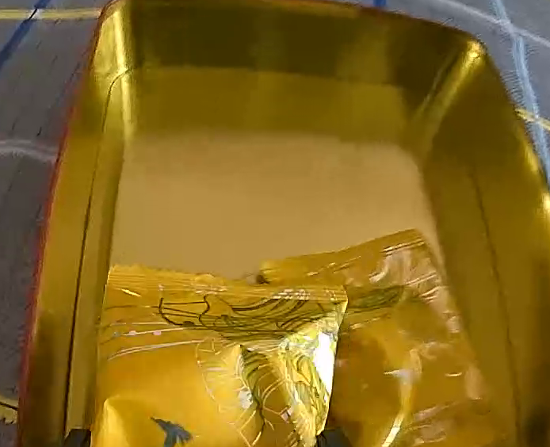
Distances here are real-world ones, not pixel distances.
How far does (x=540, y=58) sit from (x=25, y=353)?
1.205 ft

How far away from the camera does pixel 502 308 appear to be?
0.19 metres

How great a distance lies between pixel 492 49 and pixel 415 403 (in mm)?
259

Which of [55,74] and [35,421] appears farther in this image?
[55,74]

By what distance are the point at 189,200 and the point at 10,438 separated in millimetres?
116

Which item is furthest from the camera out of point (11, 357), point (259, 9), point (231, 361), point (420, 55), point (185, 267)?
point (420, 55)

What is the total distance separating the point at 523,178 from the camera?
18.4 cm

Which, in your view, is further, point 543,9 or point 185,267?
point 543,9

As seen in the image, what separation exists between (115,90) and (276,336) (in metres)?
0.15

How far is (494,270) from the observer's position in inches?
8.03

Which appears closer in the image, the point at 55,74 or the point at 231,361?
the point at 231,361

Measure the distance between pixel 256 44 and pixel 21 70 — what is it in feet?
0.41

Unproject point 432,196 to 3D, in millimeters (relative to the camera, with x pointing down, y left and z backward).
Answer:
(-14, -73, -220)

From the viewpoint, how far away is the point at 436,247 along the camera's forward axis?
0.675 feet

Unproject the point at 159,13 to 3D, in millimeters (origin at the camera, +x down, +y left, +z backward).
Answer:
(-96, 48, -201)

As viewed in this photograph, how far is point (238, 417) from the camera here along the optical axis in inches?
3.99

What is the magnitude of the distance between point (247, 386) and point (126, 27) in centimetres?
16.8

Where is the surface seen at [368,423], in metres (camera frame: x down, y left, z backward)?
(0.061, -0.031, -0.141)

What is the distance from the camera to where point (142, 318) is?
119mm

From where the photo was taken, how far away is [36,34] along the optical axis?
0.24 meters

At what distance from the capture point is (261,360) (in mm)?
107

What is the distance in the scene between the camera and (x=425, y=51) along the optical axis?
0.740ft

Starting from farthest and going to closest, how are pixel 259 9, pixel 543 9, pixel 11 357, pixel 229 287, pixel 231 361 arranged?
pixel 543 9 > pixel 259 9 > pixel 11 357 > pixel 229 287 > pixel 231 361
